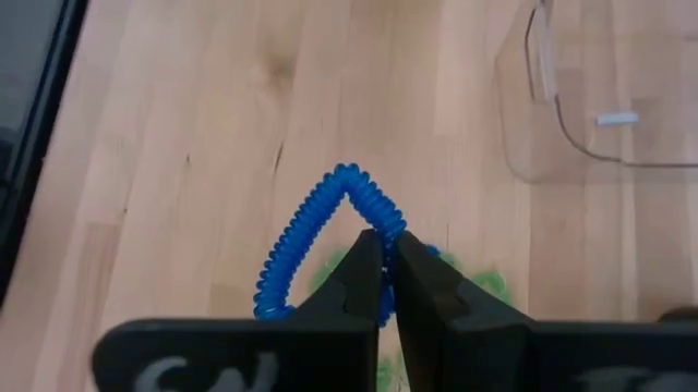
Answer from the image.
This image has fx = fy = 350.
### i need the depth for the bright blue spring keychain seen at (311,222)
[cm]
It's 11 centimetres away.

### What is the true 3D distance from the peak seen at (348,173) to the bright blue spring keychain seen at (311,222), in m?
Estimated: 0.02 metres.

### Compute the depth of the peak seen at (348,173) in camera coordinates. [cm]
Its depth is about 11 centimetres.

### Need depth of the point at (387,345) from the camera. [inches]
The camera is 12 inches from the point at (387,345).

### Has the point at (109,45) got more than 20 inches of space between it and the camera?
no

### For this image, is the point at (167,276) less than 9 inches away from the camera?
no

